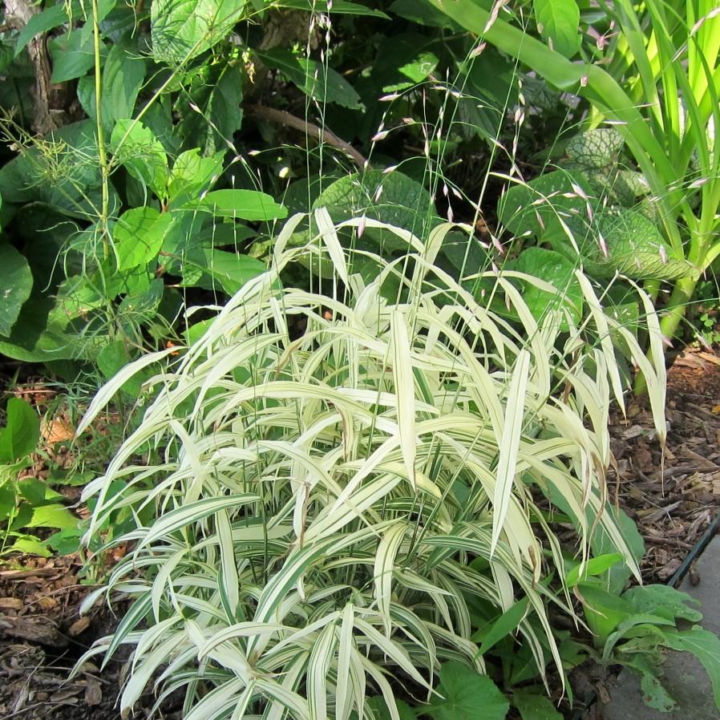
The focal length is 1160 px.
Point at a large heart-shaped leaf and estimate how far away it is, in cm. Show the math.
Position in the image: (380, 202)
Opposite edges: (321, 192), (433, 213)
Size in the image = sqrt((433 - 321)^2 + (213 - 192)^2) = 114 px
Real size: about 11.3 cm
Depth = focal length * real size / size in the image = 1160 * 11.3 / 114 = 115.0 cm
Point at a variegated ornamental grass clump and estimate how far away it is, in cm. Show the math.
Position in the image: (357, 487)
Opposite edges: (88, 655), (649, 306)
Size in the image = sqrt((649 - 88)^2 + (655 - 306)^2) = 661 px
Real size: about 50.2 cm
Depth = focal length * real size / size in the image = 1160 * 50.2 / 661 = 88.1 cm
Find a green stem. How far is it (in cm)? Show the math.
Position in the image: (671, 319)
Opposite edges: (636, 395), (690, 277)
Size in the image = sqrt((690 - 636)^2 + (395 - 277)^2) = 130 px
Real size: about 14.3 cm
Depth = focal length * real size / size in the image = 1160 * 14.3 / 130 = 127.6 cm
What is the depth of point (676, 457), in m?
1.231
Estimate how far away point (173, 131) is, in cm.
119.2
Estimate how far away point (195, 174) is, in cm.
107.8
